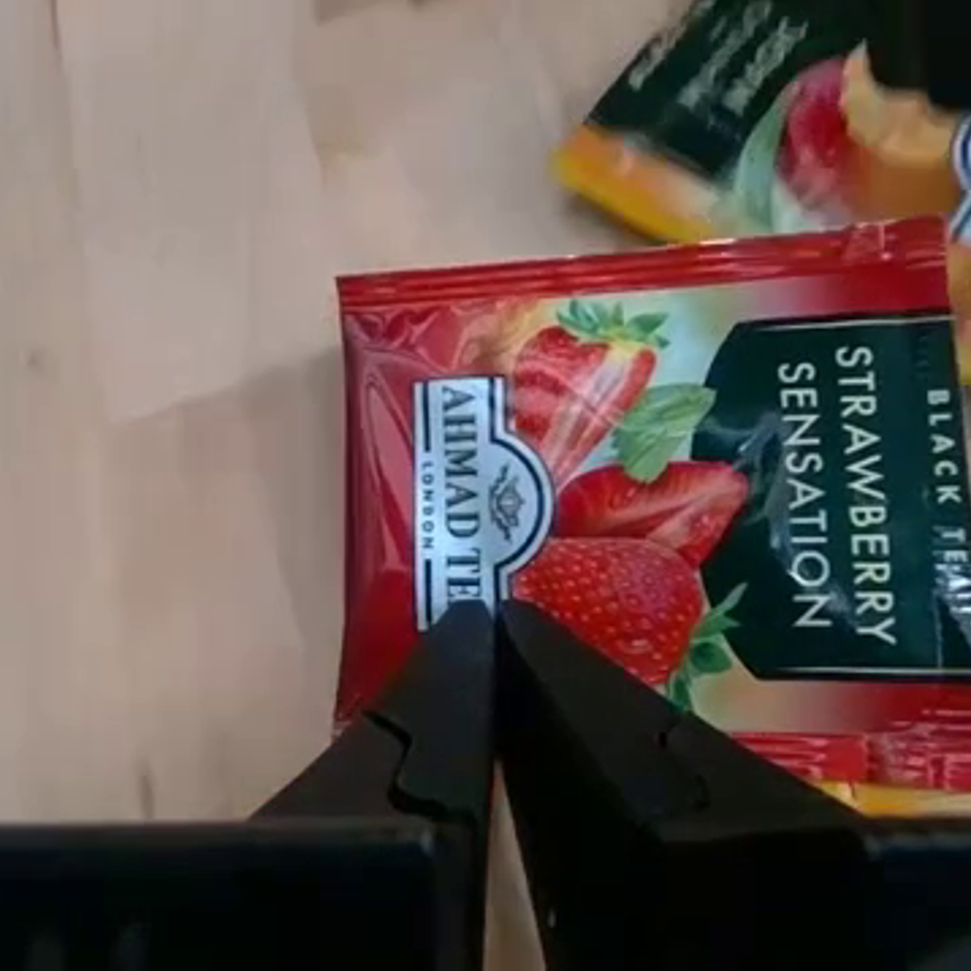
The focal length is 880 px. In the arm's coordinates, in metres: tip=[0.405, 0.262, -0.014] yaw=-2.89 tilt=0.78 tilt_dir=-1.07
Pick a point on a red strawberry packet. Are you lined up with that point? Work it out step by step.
Red strawberry packet: pixel (679, 524)
Where the gripper would land, going straight down: (510, 635)
Error right in the picture ≈ 0.021 m
Error up in the picture ≈ 0.008 m
Picture right, in the arm's axes = (cos(yaw), sin(yaw)) = (cos(-2.89), sin(-2.89)) = (-0.969, -0.249)
Picture up, in the arm's axes = (-sin(yaw), cos(yaw)) = (0.249, -0.969)
Move = error right · picture right + error up · picture up = 0.021 · (-0.969, -0.249) + 0.008 · (0.249, -0.969) = (-0.018, -0.013) m
New position = tip + move = (0.405, 0.262) + (-0.018, -0.013) = (0.387, 0.249) m
Distance to move = √((-0.018)² + (-0.013)²) = 0.022 m
Lined up (within 0.02 m)? 0.022 ≥ 0.02, so no
